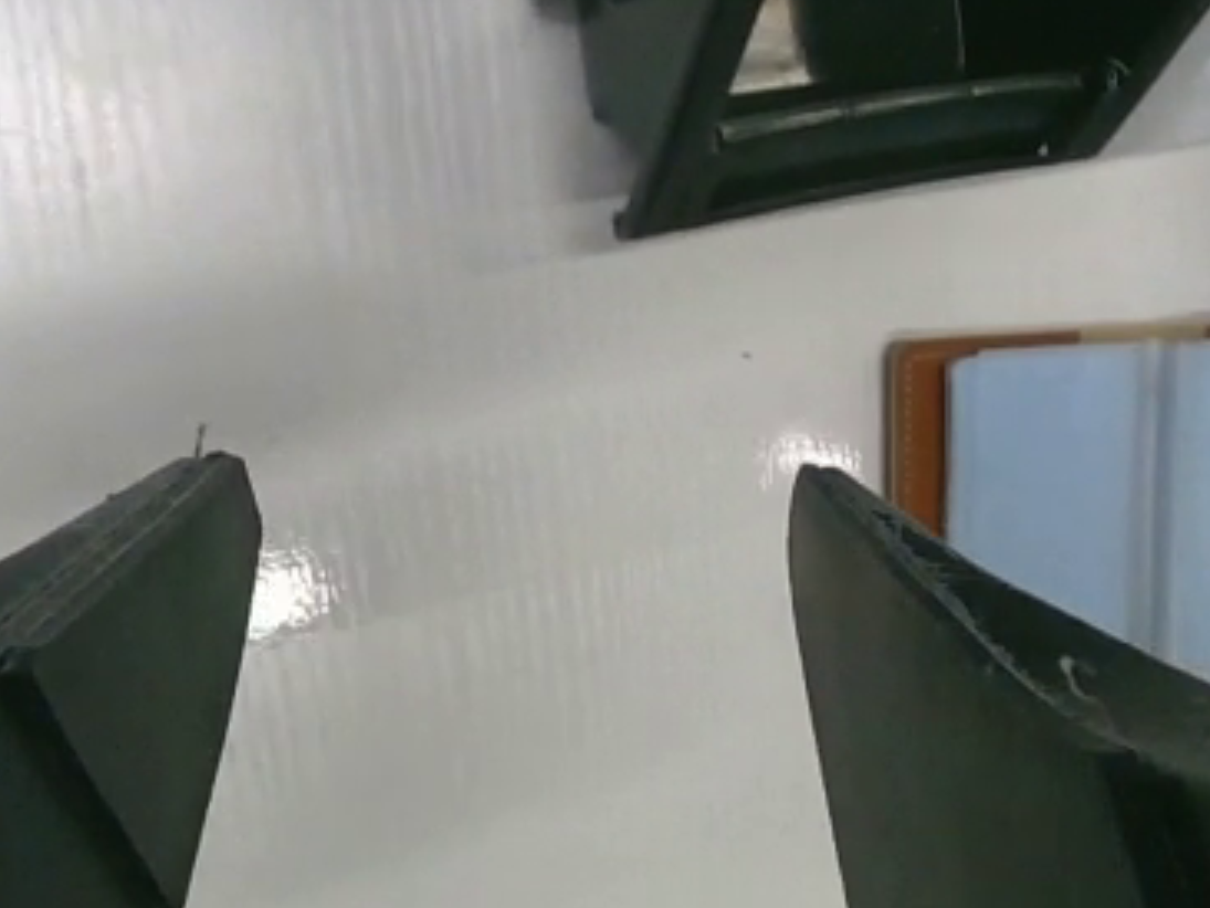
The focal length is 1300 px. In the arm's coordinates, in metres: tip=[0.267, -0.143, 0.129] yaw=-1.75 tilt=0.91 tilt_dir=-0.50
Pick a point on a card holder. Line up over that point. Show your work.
Card holder: pixel (1151, 498)
Going straight down, the gripper lands at: (313, 393)
Error right in the image ~ 0.220 m
Error up in the image ~ -0.032 m
Image right, in the arm's axes = (cos(yaw), sin(yaw)) = (cos(-1.75), sin(-1.75)) = (-0.178, -0.984)
Image up, in the arm's axes = (-sin(yaw), cos(yaw)) = (0.984, -0.178)
Move = error right * image right + error up * image up = 0.220 * (-0.178, -0.984) + (-0.032) * (0.984, -0.178) = (-0.071, -0.211) m
Target = tip + move = (0.267, -0.143) + (-0.071, -0.211) = (0.196, -0.354) m
Distance to move = sqrt((-0.071)**2 + (-0.211)**2) = 0.223 m
Already lined up (within 0.02 m)? 0.223 >= 0.02, so no
